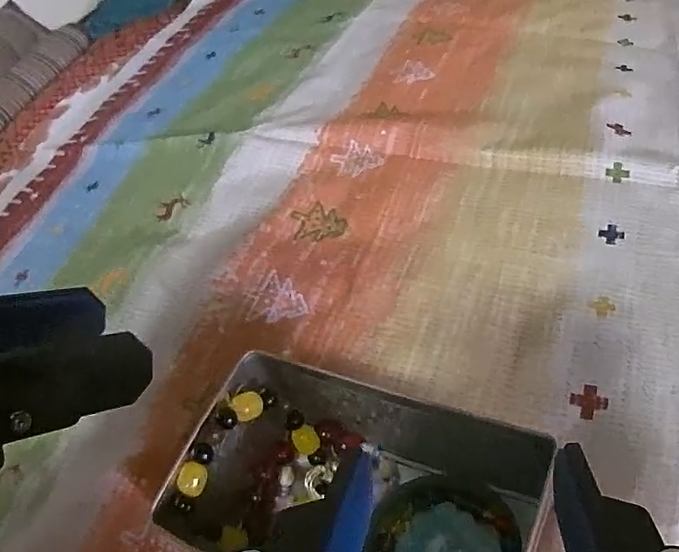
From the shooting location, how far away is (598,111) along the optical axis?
381 mm

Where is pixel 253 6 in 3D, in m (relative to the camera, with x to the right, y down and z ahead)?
(-0.139, -0.378, 0.691)

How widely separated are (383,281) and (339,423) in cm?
10.9

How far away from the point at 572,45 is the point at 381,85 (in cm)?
19.1

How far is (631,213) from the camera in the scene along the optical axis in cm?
30.7

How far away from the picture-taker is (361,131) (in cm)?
42.4

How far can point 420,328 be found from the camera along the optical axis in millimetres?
298

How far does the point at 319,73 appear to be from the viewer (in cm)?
50.7

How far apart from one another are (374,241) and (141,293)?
0.167 meters

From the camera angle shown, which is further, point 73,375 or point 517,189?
point 517,189

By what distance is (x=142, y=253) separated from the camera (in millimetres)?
394

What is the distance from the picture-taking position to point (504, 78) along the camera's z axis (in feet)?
1.438

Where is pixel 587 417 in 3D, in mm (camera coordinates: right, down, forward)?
(121, 70, 238)

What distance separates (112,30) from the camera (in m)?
0.803

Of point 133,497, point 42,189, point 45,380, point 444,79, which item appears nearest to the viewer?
point 45,380

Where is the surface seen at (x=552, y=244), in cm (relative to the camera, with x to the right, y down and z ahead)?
(12.9, -2.1, 31.0)

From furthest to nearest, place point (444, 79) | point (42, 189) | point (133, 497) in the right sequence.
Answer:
point (42, 189), point (444, 79), point (133, 497)

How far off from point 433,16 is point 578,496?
1.842 feet

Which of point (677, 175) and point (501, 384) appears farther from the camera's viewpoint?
point (677, 175)

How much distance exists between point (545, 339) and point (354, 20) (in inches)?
17.98

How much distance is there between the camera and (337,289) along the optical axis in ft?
1.082

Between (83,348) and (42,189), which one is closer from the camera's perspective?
(83,348)

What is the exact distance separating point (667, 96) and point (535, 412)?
0.317m
